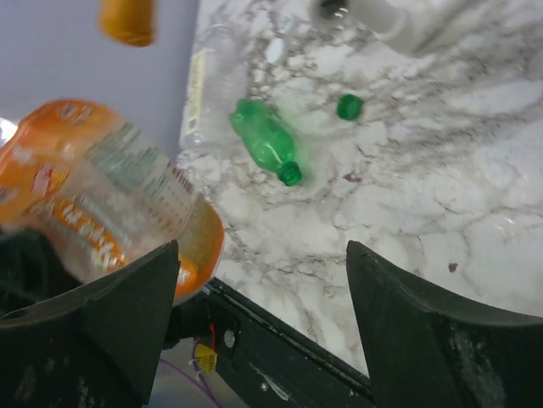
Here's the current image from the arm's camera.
For the marble, the stationary target, which direction must the white cap at (277, 47) be moved horizontally in the image?
Answer:
right
Horizontally in the photo, is the path from the slim green bottle to the marble to the right or to the left?
Answer:
right
Imagine the robot picked up the marble and placed it at the white cap at (277, 47). Would it have moved the object closer to the camera or farther from the camera?
Answer:
farther
Judging by the picture, is the gripper right of the dark green cap at (349, 105) or left of it?
Answer:
left
